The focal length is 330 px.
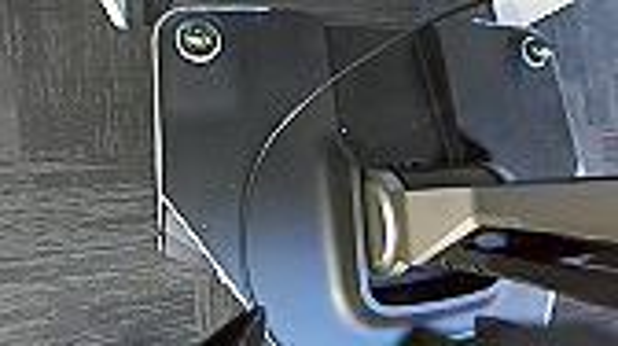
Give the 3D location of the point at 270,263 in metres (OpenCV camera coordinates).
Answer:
(-0.040, 0.095, 0.387)

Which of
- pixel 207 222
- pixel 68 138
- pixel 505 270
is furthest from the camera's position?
pixel 68 138

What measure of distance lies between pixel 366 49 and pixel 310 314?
401 mm

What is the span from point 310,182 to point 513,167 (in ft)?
1.062

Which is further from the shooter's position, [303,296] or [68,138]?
[68,138]

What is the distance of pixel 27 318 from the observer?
0.587 m

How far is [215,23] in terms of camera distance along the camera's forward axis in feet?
1.363

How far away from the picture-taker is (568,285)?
0.705 ft

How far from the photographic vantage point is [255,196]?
0.395m

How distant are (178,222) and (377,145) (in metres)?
0.285

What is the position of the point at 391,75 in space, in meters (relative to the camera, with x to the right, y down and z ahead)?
(0.137, -0.169, 0.520)

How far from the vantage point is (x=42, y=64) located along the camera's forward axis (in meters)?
0.598

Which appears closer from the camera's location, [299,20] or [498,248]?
[498,248]

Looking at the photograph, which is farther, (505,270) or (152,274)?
(152,274)

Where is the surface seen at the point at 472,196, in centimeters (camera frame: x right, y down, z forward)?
(13.0, 1.1, 25.5)

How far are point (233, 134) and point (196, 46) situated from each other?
0.115 meters

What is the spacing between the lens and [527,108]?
1.749ft

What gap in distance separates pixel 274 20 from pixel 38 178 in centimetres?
51.1

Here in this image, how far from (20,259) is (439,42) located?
31.65 inches

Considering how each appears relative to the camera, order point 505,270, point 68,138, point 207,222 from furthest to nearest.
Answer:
point 68,138, point 207,222, point 505,270

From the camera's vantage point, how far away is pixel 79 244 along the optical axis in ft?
1.990

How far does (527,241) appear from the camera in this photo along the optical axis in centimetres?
27.0

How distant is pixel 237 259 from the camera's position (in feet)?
1.242
